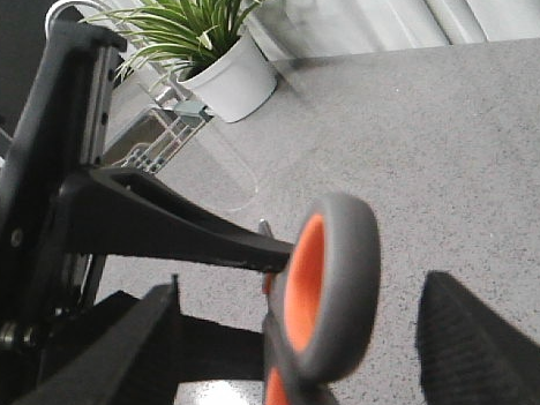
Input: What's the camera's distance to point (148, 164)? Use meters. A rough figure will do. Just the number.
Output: 1.35
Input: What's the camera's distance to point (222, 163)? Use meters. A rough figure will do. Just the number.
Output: 1.07
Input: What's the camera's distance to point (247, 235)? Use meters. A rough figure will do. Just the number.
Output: 0.20
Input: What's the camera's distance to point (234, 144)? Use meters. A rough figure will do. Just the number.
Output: 1.09
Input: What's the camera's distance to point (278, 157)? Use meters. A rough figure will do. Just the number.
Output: 0.92
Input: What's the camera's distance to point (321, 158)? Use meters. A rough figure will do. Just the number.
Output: 0.83
